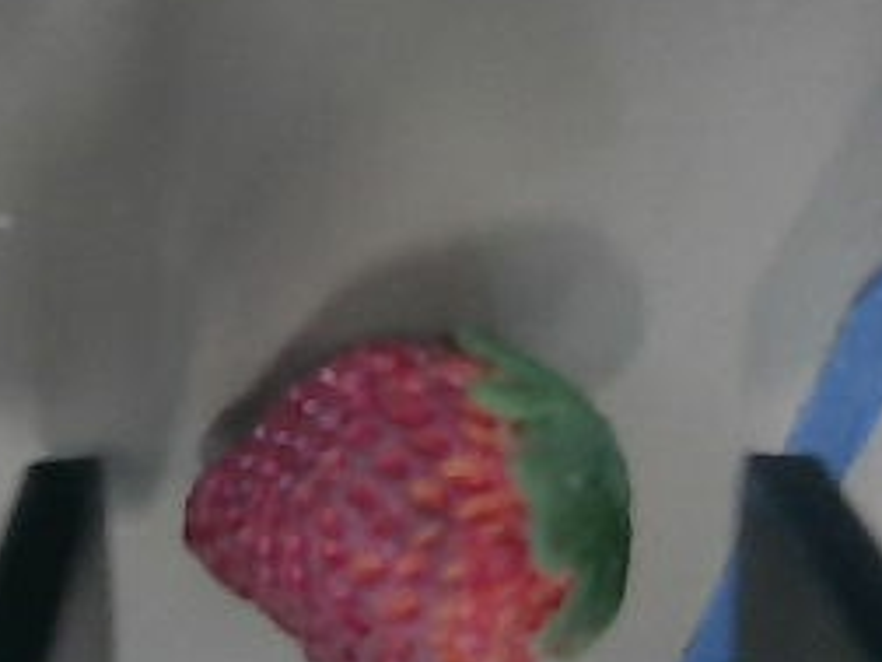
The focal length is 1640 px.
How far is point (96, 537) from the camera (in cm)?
13.7
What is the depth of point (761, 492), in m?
0.14
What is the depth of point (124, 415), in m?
0.15
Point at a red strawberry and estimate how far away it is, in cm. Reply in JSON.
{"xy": [425, 509], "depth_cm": 13.0}
